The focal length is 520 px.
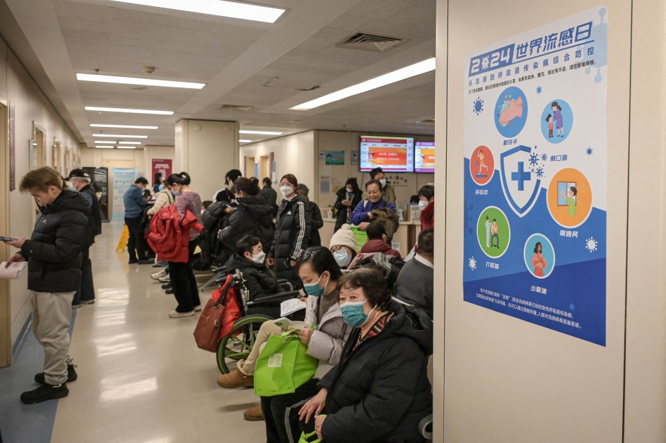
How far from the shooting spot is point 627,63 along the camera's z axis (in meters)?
1.33

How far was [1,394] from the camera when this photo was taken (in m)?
3.57

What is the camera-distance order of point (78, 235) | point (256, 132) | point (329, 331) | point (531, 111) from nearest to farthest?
1. point (531, 111)
2. point (329, 331)
3. point (78, 235)
4. point (256, 132)

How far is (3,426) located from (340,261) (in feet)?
7.80

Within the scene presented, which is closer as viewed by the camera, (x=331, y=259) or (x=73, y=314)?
(x=331, y=259)

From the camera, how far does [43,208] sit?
11.9 feet

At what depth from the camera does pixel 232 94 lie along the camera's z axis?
7035 mm

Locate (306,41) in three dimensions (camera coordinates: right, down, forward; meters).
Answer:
(-0.22, -1.47, 4.21)

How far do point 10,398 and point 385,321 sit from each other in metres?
2.85

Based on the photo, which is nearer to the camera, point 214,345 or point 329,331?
point 329,331

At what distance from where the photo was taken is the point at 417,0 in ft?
10.8

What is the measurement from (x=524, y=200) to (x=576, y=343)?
449 millimetres

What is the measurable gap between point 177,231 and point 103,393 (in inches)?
79.0

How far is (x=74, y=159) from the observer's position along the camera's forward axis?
14.9 metres

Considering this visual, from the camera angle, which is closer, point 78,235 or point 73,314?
point 78,235

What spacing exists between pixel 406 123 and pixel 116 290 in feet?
20.9

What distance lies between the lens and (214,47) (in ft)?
14.8

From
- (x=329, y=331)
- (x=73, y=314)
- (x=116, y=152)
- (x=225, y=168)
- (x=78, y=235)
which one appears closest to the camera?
(x=329, y=331)

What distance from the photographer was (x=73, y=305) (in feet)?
19.4

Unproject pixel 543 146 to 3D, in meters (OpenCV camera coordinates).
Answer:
(0.63, -0.23, 1.56)

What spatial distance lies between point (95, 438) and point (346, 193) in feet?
17.3

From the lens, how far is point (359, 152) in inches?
482

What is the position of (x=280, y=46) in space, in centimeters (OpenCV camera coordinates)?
(-44, -149, 439)
